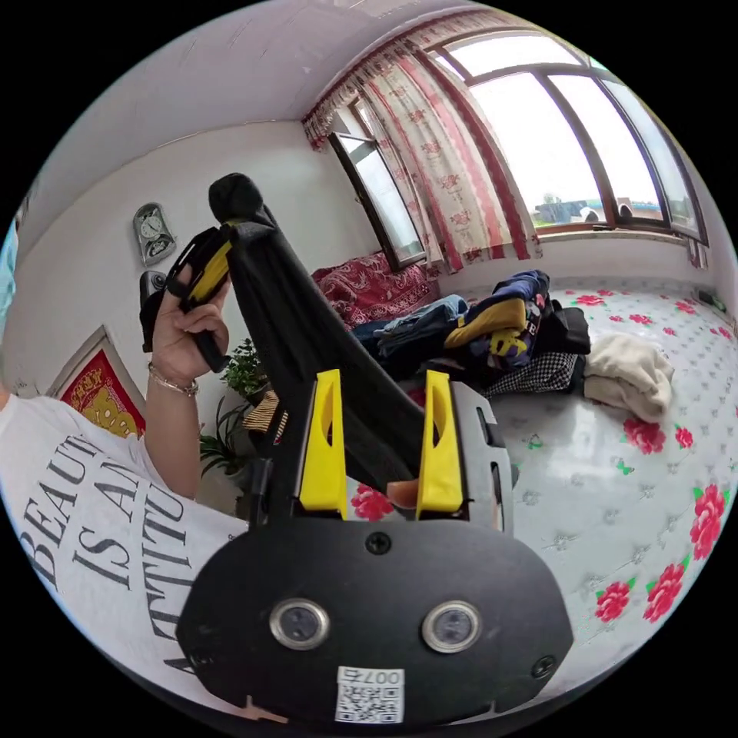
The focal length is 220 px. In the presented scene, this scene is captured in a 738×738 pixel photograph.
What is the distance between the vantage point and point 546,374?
0.403 m

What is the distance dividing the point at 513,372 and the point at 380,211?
1614 millimetres

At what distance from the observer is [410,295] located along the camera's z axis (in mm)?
1613

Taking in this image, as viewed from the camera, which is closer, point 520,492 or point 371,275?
point 520,492

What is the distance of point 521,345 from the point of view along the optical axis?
381mm

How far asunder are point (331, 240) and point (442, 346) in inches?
62.45

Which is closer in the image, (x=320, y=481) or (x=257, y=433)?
(x=320, y=481)

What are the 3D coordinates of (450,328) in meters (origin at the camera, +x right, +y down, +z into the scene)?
(0.241, -0.131, 0.584)

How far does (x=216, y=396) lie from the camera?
1216 millimetres

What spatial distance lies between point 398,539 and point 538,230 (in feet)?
6.309

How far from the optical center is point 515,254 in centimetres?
111.2

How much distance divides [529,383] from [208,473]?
72.34 inches

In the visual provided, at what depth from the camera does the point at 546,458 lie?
1.128 ft

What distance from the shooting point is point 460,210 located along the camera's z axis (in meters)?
1.201

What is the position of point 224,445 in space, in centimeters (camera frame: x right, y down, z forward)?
(-95.2, 47.3, 120.3)

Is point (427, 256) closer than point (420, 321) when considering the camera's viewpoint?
No

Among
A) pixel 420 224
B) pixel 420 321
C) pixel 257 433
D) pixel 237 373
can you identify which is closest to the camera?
pixel 420 321

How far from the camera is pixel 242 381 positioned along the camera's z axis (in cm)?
101.7

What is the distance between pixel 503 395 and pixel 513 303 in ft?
1.003

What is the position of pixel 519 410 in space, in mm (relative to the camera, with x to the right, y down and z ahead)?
(408, 96, 489)

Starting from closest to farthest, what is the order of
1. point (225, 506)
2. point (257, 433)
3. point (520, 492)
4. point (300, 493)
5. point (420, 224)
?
point (300, 493), point (520, 492), point (257, 433), point (225, 506), point (420, 224)

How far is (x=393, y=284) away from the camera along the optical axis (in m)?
1.559

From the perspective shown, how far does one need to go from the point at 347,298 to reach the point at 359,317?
0.165m
